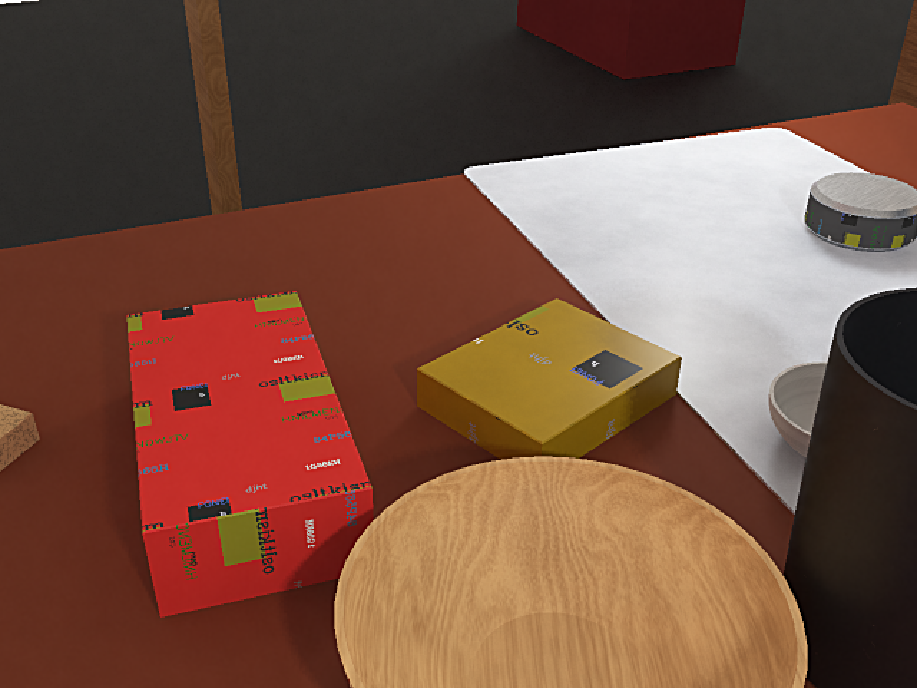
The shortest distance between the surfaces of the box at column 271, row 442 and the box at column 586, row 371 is 5.7 cm.
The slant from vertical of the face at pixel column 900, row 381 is 1 degree.
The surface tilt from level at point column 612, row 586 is 29 degrees.
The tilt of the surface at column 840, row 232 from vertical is 0 degrees.
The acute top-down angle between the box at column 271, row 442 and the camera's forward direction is 19 degrees.
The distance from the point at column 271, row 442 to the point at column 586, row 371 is 19.5 cm.
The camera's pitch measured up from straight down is 58 degrees.
